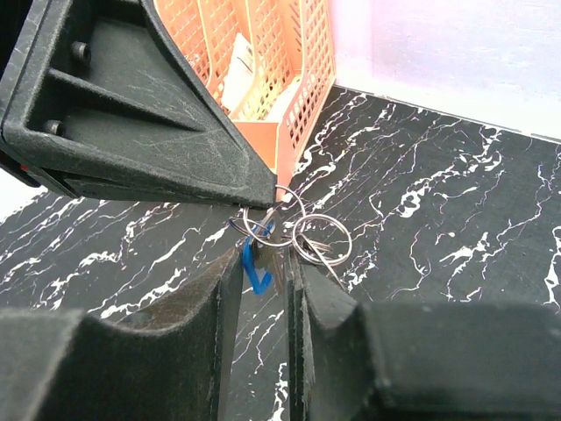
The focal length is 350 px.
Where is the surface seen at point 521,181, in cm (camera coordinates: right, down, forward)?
(28.7, -3.8, 40.8)

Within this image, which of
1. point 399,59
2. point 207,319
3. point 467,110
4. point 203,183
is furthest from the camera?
point 399,59

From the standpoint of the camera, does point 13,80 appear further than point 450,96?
No

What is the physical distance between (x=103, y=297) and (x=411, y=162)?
0.445m

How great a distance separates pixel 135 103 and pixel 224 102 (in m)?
0.453

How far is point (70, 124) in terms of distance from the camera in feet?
0.368

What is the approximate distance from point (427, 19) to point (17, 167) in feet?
1.732

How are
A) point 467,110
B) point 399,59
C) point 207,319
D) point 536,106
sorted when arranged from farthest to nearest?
point 399,59
point 467,110
point 536,106
point 207,319

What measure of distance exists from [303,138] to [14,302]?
0.476 m

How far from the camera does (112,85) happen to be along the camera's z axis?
11.9cm

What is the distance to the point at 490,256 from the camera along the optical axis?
1.176ft

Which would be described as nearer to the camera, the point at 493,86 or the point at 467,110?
the point at 493,86

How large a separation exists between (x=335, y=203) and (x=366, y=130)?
0.153 meters

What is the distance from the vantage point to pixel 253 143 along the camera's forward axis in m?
0.488

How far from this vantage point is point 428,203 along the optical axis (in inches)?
16.50

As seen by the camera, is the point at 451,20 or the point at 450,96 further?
the point at 450,96

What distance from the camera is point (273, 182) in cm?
12.9

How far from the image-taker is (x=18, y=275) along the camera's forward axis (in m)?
0.507

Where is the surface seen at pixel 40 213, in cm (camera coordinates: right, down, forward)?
(-41.9, 0.0, 59.4)

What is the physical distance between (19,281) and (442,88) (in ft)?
2.272

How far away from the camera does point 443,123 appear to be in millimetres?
504

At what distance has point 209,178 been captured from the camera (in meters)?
0.121

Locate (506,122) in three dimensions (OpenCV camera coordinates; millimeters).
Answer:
(313, -127, 474)
